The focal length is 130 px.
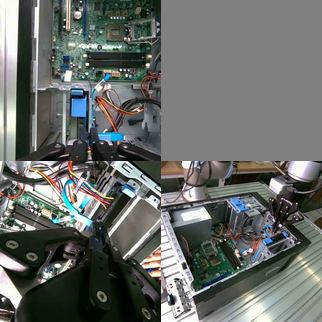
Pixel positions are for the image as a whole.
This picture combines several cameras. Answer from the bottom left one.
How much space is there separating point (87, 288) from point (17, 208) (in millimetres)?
306

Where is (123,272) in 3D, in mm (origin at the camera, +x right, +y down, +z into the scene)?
(30, 21, 89)

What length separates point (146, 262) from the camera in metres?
0.428

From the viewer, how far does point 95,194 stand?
0.164 meters

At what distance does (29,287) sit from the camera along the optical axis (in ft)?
0.226

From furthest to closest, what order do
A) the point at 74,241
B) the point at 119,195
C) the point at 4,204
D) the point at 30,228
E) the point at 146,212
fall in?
the point at 30,228, the point at 4,204, the point at 146,212, the point at 119,195, the point at 74,241

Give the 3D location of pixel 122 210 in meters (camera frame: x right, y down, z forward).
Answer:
(0.059, -0.043, 0.180)

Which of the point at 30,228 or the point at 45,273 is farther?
the point at 45,273

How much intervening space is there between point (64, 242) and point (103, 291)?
4.9 centimetres

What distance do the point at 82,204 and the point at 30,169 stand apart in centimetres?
11.2

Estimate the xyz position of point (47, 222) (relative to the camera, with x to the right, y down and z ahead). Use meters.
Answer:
(-0.083, -0.048, 0.336)

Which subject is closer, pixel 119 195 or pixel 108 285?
pixel 108 285

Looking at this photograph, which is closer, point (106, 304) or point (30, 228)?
point (106, 304)

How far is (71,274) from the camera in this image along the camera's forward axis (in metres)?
0.079

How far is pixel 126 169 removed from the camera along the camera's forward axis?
0.450 feet

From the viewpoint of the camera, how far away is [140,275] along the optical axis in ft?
0.349

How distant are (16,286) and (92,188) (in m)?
0.132

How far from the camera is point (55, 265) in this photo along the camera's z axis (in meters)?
0.419

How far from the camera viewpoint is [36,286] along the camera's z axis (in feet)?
0.215

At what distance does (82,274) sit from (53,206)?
0.271 metres

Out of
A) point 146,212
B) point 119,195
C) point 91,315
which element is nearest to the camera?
point 91,315

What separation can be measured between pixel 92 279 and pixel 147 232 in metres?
0.144

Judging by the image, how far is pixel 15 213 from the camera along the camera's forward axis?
32.2 centimetres
